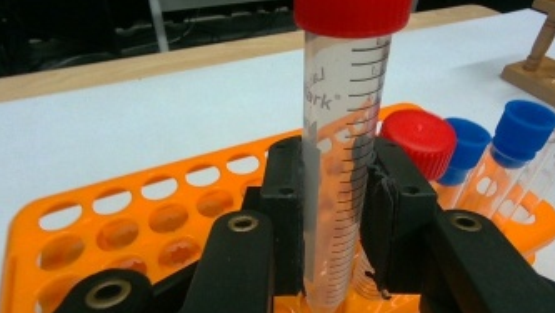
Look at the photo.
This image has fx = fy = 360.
closer: the point at (362, 282) or the point at (10, 137)	the point at (362, 282)
depth reading for the point at (67, 228)	0.17 metres
the point at (412, 235) depth estimate	0.07 metres
Euclidean the point at (389, 157)–the point at (10, 137)	0.32 metres
the point at (182, 243) camera depth	0.17 metres
camera-to-point at (177, 24) distance	2.05 metres
the point at (389, 157) depth (from camera)	0.08 metres
